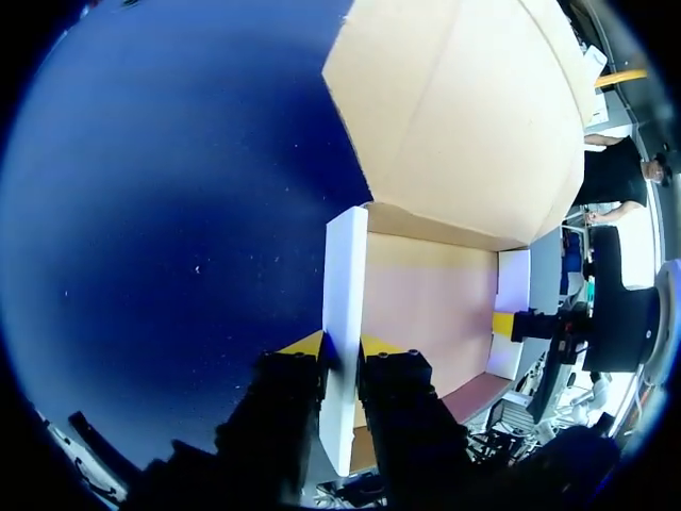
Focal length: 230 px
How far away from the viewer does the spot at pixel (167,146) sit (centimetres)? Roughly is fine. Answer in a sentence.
The spot at pixel (167,146) appears at a camera distance of 8 cm.

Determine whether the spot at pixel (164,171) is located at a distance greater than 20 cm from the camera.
no

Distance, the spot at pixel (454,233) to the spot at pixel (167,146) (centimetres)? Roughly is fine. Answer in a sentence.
distance from the spot at pixel (454,233) to the spot at pixel (167,146) is roughly 18 cm

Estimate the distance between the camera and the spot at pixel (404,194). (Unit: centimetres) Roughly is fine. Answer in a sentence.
The distance between the lens and the spot at pixel (404,194) is 9 cm.

